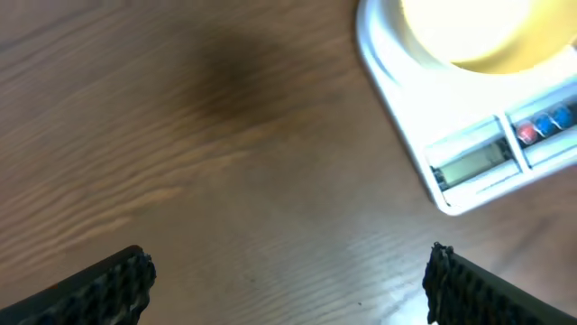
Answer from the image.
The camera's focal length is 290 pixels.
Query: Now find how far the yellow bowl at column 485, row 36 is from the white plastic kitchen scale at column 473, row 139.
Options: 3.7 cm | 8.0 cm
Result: 8.0 cm
